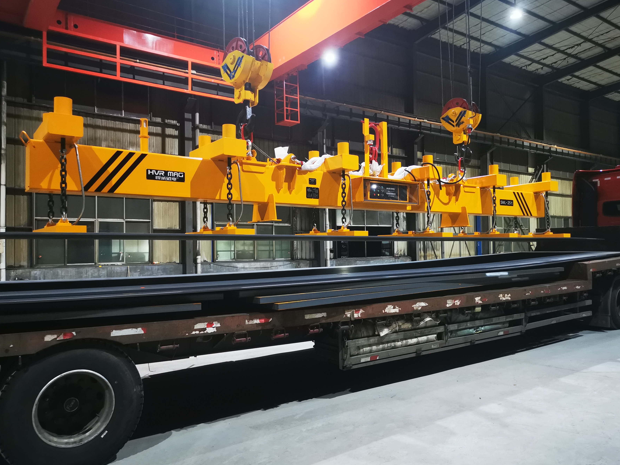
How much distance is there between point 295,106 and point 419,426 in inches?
414

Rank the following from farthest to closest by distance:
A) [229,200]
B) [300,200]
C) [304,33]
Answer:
[304,33], [300,200], [229,200]

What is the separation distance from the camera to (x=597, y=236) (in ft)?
25.4

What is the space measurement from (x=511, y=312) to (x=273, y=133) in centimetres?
933

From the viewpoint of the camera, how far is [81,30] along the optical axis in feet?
28.7

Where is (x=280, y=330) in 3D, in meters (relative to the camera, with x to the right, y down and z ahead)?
(-0.23, 0.79, 3.43)

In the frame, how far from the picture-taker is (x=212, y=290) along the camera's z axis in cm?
305

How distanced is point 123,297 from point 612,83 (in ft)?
91.4

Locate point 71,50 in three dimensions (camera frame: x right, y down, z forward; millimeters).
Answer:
(-4946, -3774, 8872)

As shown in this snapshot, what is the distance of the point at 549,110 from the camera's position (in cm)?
2159

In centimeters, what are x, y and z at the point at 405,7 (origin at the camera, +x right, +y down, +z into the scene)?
(137, -322, 614)

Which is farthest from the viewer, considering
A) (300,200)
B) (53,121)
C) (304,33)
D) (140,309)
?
(304,33)

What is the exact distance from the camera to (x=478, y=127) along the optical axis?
18.1m

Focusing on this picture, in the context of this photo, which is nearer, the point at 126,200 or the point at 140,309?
the point at 140,309

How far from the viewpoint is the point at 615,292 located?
6.38 meters

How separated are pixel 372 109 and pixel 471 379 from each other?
12242mm

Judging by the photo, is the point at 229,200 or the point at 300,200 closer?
the point at 229,200

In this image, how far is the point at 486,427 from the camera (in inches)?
121

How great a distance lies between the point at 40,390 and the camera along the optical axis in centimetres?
245

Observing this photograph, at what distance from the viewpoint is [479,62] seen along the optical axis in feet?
61.1

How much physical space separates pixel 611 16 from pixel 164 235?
1983 centimetres

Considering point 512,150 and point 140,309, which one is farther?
point 512,150

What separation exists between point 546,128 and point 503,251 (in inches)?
266
